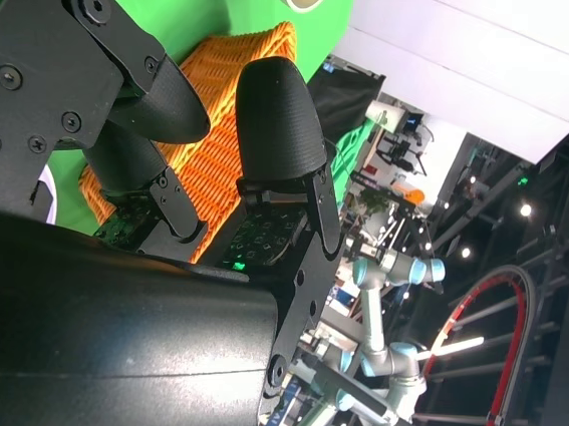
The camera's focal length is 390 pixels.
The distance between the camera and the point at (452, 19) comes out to 2.1 metres.
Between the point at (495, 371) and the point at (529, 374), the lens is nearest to the point at (529, 374).
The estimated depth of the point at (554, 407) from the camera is 2.7 metres.
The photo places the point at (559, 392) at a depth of 2.8 metres.
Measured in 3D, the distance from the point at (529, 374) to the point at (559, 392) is 0.5 metres.
